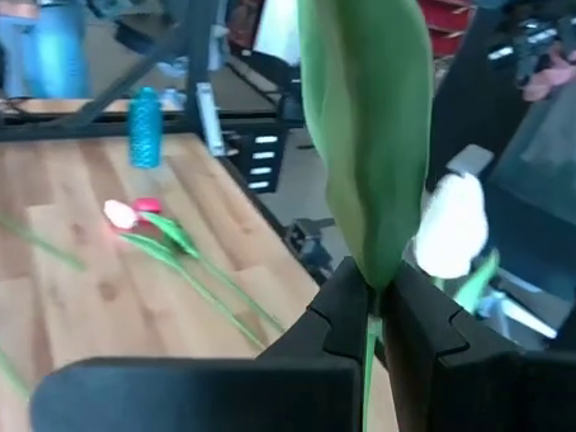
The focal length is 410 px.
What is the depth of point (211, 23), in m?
0.77
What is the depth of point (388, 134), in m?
0.08
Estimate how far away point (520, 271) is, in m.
1.40
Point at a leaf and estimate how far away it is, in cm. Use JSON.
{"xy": [366, 56], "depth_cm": 7.8}
